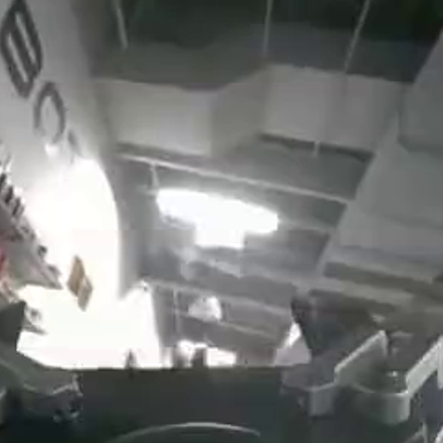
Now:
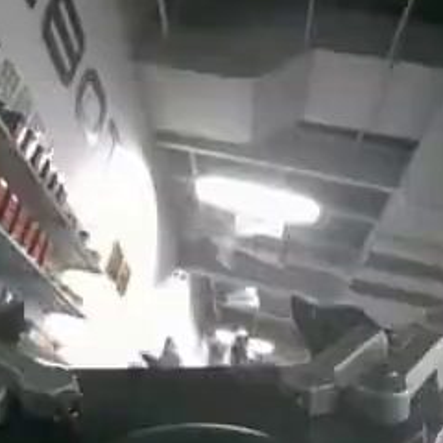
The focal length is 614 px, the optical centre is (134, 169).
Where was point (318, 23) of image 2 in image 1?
[274, 37]
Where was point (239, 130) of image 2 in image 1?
[198, 142]
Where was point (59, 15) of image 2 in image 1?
[16, 28]
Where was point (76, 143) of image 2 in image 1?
[34, 156]
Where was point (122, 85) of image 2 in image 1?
[82, 98]
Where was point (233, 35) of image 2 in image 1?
[191, 49]
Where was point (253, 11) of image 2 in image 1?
[211, 25]
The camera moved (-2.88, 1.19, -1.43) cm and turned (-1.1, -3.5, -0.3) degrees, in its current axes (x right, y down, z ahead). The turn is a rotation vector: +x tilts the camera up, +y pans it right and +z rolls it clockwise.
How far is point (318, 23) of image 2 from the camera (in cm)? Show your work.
Same point in image 1: (274, 37)
Lens distortion: small
With the camera's turn undone = (274, 37) rotated by (1.1, 3.5, 0.3) degrees = (316, 23)
Disparity in x = 316 - 318 = -2 px, too small to triangulate
Estimated depth ≈ 455.7 cm
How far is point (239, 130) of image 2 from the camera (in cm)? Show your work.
Same point in image 1: (198, 142)
Lens distortion: small
With the camera's turn undone = (198, 142) rotated by (1.1, 3.5, 0.3) degrees = (236, 130)
Disparity in x = 236 - 239 = -3 px, too small to triangulate
Estimated depth ≈ 521.9 cm
